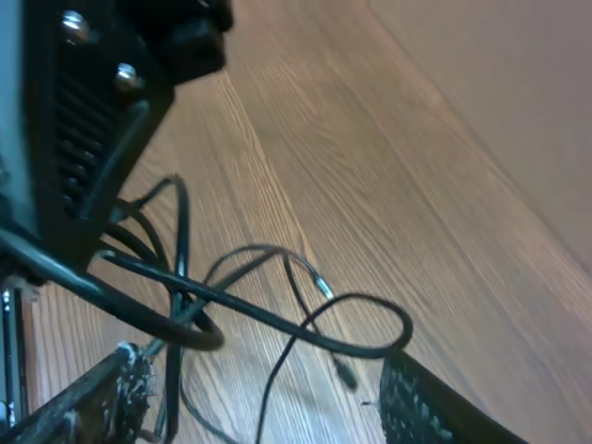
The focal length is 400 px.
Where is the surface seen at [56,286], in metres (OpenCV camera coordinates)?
(-0.297, 0.080, 0.476)

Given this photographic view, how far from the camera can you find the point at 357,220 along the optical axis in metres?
0.596

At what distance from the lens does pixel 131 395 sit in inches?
3.02

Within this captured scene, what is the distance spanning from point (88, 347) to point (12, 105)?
0.435 metres

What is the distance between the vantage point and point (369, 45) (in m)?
0.835

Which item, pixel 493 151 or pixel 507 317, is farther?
pixel 493 151

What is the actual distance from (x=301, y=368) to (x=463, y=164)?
43.9cm

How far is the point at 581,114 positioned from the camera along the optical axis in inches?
22.16

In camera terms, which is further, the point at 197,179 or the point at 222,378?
the point at 197,179

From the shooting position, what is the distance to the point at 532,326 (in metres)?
0.547

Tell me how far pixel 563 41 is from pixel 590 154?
15.8 cm

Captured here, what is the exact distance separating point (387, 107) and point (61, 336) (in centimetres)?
62.8

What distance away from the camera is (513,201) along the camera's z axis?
2.163 feet

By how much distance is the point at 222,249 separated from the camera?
1.767 feet

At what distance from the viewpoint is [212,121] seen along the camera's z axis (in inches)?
25.99

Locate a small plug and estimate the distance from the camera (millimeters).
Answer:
[345,370], 478 millimeters

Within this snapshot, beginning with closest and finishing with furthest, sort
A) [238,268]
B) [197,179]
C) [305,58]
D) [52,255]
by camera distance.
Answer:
[52,255] < [238,268] < [197,179] < [305,58]

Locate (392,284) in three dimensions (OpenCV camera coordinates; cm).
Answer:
(12.9, 8.4, 54.8)
